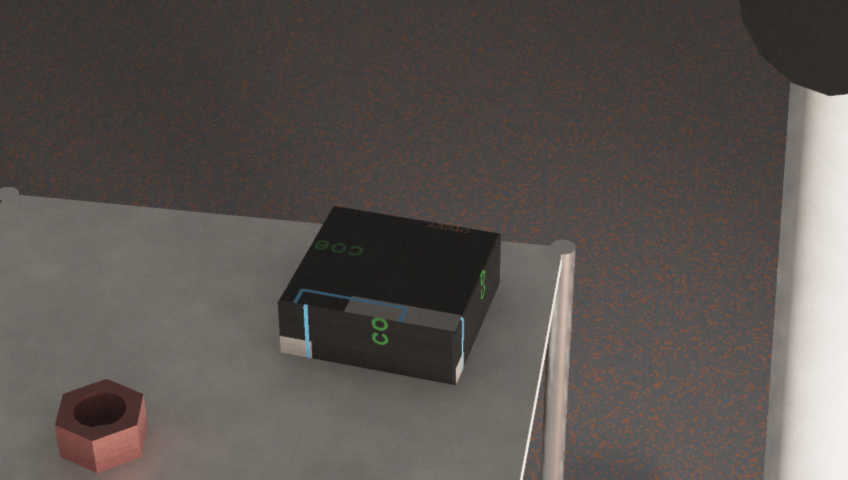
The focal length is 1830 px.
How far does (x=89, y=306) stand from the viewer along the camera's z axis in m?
0.797

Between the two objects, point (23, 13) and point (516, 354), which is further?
point (23, 13)

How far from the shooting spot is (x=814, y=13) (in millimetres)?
785

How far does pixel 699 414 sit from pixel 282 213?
1.706 feet

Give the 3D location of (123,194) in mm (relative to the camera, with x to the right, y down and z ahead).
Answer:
(-326, -49, 1984)

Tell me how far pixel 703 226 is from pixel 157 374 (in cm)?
124.1

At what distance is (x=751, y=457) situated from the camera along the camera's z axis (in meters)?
1.643

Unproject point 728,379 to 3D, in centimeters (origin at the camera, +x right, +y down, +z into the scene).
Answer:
(28.8, 13.2, 173.0)

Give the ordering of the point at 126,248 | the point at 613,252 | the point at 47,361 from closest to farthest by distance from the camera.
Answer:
the point at 47,361, the point at 126,248, the point at 613,252

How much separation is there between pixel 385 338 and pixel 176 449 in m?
0.096

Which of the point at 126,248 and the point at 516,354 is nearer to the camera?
the point at 516,354

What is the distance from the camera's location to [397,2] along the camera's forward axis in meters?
2.329

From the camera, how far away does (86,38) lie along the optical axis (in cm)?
225.9

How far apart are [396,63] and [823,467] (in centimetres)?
133.8

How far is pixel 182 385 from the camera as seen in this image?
2.475 feet

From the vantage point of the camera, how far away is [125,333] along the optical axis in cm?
78.2

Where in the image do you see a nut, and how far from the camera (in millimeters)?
(103, 439), 704 millimeters

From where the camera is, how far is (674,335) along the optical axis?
5.851 ft
